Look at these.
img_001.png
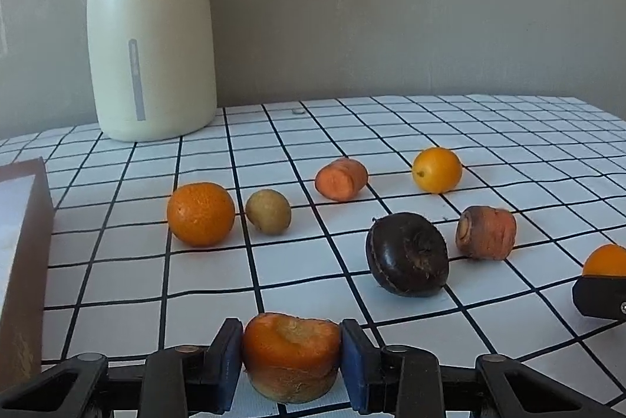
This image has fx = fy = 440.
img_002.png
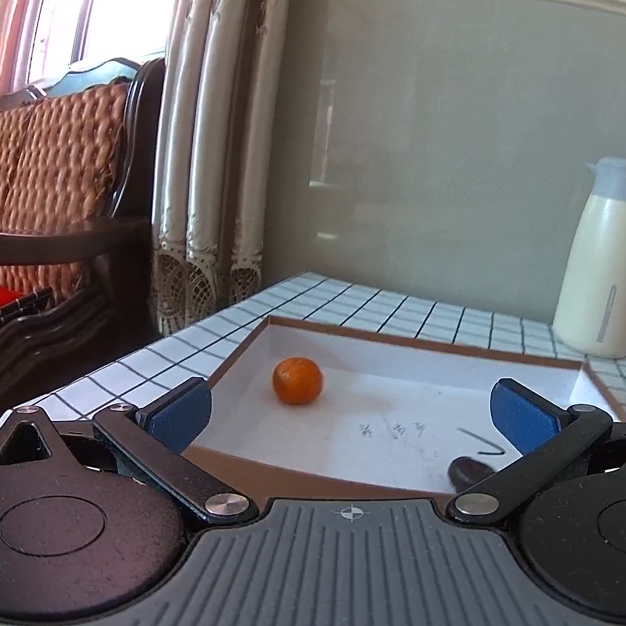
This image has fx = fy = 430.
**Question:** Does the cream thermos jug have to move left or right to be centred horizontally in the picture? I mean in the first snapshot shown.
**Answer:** Right.

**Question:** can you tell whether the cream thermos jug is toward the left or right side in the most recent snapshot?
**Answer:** Right.

